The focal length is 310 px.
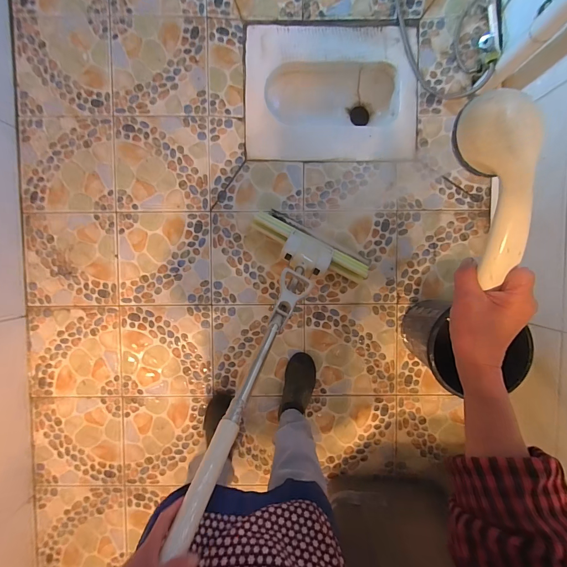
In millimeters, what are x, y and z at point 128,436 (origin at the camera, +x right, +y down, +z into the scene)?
(-511, 502, 1020)

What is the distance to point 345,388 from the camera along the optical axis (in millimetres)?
1014

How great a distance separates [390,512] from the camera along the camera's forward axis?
84.0cm

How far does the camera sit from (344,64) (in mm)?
1040

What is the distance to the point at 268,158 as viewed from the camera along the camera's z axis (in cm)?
100.5

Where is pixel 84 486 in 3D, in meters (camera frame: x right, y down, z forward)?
(-0.656, 0.668, 1.021)

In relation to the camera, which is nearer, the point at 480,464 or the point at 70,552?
the point at 480,464

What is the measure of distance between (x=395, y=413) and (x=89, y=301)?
1.063 m

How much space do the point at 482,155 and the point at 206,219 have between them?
32.85 inches

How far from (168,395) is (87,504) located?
450 millimetres

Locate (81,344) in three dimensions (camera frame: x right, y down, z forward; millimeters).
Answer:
(-656, 197, 1007)

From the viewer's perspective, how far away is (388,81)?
3.418 ft

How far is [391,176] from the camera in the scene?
3.298ft

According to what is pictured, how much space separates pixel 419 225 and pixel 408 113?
362mm

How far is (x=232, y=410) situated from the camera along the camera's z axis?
20.92 inches

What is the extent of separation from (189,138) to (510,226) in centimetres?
95.3

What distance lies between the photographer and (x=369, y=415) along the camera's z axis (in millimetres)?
1022

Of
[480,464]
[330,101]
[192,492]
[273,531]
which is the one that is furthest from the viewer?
[330,101]

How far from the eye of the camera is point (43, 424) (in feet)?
3.320

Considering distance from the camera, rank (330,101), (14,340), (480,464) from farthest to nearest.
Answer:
(330,101), (14,340), (480,464)

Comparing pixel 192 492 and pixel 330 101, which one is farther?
pixel 330 101

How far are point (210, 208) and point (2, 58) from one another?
73.2 centimetres
